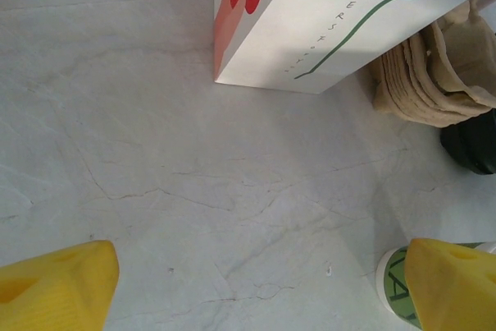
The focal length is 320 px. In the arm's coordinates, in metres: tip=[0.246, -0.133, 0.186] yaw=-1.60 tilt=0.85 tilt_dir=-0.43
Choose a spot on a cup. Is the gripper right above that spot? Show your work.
Cup: pixel (392, 286)
Spot straight below the gripper: (168, 246)
Offset right in the image ≈ 0.188 m
Offset up in the image ≈ -0.036 m
Image right, in the arm's axes = (cos(yaw), sin(yaw)) = (cos(-1.60), sin(-1.60)) = (-0.029, -1.000)
Image up, in the arm's axes = (-sin(yaw), cos(yaw)) = (1.000, -0.029)
Move = offset right * image right + offset up * image up = 0.188 * (-0.029, -1.000) + (-0.036) * (1.000, -0.029) = (-0.041, -0.187) m
Goal = tip + move = (0.246, -0.133) + (-0.041, -0.187) = (0.205, -0.320) m
Distance to move = sqrt((-0.041)^2 + (-0.187)^2) = 0.191 m
Lined up (within 0.02 m)? 0.191 >= 0.02, so no
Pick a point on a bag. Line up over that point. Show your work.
Bag: pixel (329, 2)
Spot straight below the gripper: (168, 246)
Offset right in the image ≈ 0.059 m
Offset up in the image ≈ 0.134 m
Image right, in the arm's axes = (cos(yaw), sin(yaw)) = (cos(-1.60), sin(-1.60)) = (-0.029, -1.000)
Image up, in the arm's axes = (-sin(yaw), cos(yaw)) = (1.000, -0.029)
Move = offset right * image right + offset up * image up = 0.059 * (-0.029, -1.000) + 0.134 * (1.000, -0.029) = (0.132, -0.063) m
Goal = tip + move = (0.246, -0.133) + (0.132, -0.063) = (0.378, -0.196) m
Distance to move = sqrt(0.132^2 + (-0.063)^2) = 0.146 m
Lined up already (within 0.02 m)? 0.146 >= 0.02, so no
